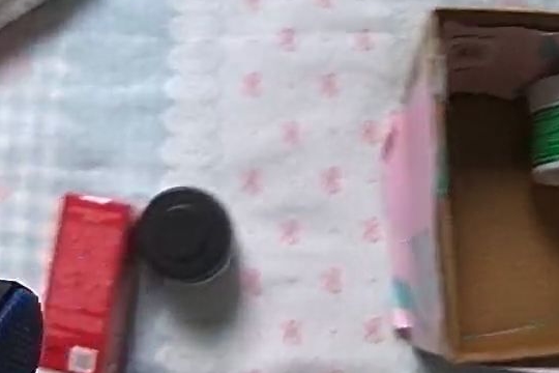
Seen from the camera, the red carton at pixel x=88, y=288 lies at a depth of 33.4 centimetres.
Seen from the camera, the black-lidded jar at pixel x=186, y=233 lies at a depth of 34.4 centimetres.
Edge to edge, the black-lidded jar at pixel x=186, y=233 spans 5.6 centimetres.
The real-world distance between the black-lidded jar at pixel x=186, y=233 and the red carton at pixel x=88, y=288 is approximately 6.6 centimetres.
